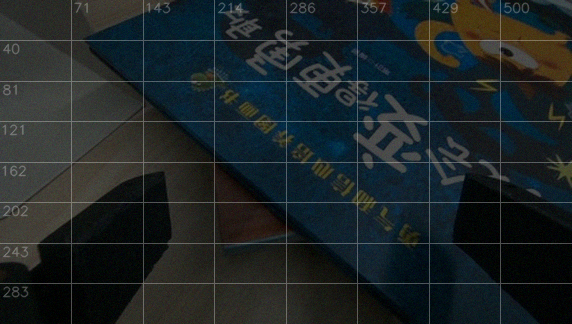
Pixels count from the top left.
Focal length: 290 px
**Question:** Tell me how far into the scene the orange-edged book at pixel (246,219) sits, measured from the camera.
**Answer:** 4.0 in

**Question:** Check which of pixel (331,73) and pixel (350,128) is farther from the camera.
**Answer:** Pixel (331,73)

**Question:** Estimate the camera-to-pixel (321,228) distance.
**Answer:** 3.4 in

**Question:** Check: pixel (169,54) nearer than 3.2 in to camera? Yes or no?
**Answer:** No

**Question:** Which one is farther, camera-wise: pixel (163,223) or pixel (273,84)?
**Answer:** Pixel (273,84)

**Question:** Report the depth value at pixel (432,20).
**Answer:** 7.0 in

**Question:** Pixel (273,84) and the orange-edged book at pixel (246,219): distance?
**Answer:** 2.2 in

